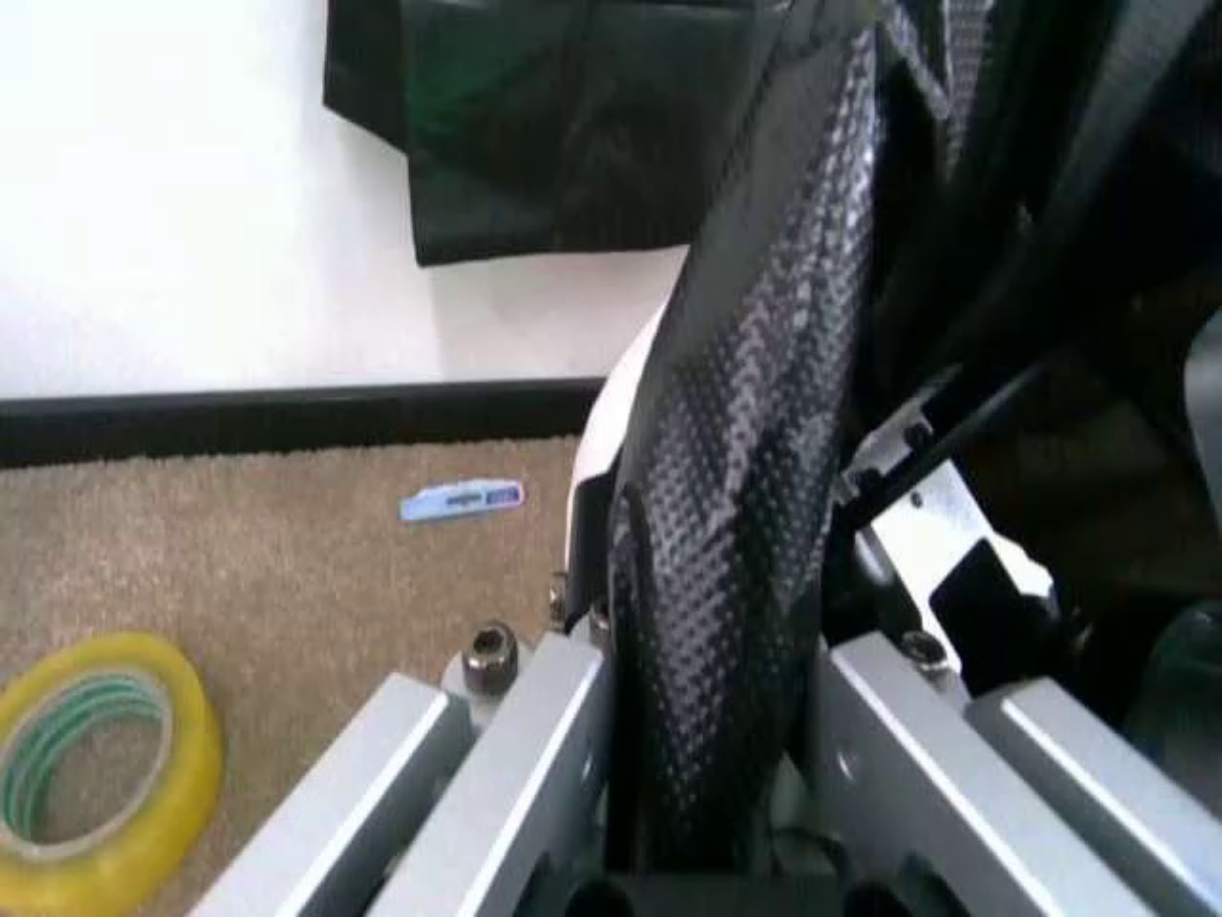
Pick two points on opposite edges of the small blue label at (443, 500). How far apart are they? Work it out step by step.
Physical span: about 10.8 cm
Opposite edges: (400, 506), (522, 492)
Span in the image = sqrt((522 - 400)^2 + (506 - 492)^2) = 123 px
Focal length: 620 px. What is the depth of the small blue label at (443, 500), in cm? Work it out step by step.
Distance from the camera = focal length * physical span / span in the image = 620 * 10.8 / 123 = 54.4 cm
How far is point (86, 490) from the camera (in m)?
0.485
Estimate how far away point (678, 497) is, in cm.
8.1
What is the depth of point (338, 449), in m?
0.554
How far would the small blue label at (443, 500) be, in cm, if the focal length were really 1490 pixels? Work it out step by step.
Distance from the camera = focal length * physical span / span in the image = 1490 * 10.8 / 123 = 130.8 cm
